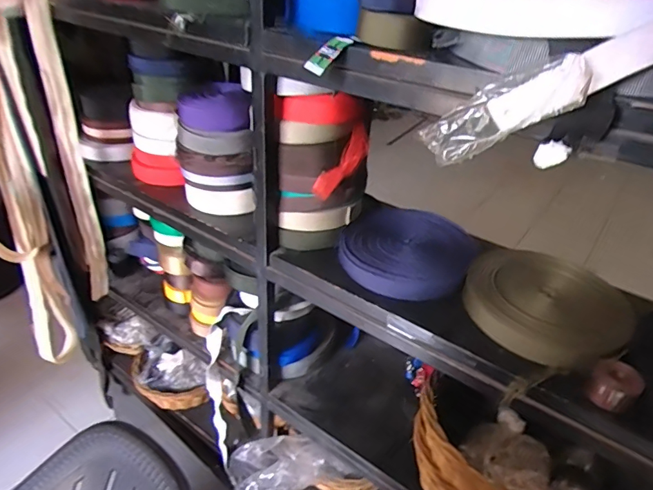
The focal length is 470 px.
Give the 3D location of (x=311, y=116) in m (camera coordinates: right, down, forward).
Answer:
(-0.018, -0.150, 0.544)

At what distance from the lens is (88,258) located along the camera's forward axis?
0.879 meters

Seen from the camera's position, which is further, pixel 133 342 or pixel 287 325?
pixel 133 342

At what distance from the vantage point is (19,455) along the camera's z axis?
1.503m

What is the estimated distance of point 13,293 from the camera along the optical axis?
6.821 feet

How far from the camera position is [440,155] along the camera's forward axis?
36.0 cm

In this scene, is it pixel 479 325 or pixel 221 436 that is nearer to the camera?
pixel 479 325

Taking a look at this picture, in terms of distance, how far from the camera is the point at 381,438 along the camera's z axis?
702 millimetres

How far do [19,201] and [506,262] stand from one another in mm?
819

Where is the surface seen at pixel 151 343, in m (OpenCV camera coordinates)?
(-0.384, 0.216, 1.028)

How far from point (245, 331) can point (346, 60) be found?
0.453 metres

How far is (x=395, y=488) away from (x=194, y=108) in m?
0.582

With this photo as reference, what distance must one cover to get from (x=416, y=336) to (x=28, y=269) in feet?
2.514

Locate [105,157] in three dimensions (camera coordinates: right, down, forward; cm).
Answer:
(-35.9, -14.2, 76.0)

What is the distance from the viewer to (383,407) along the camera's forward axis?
2.422 ft

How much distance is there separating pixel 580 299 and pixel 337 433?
0.392 meters

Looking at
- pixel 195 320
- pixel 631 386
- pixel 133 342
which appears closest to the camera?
pixel 631 386

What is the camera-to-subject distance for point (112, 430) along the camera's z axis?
940 mm

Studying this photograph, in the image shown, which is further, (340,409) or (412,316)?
(340,409)

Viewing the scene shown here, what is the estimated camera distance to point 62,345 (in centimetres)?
106.5

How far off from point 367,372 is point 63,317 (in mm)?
678

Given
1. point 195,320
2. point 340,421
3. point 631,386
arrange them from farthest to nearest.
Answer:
1. point 195,320
2. point 340,421
3. point 631,386

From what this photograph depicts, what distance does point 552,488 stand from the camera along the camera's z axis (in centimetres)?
50.8
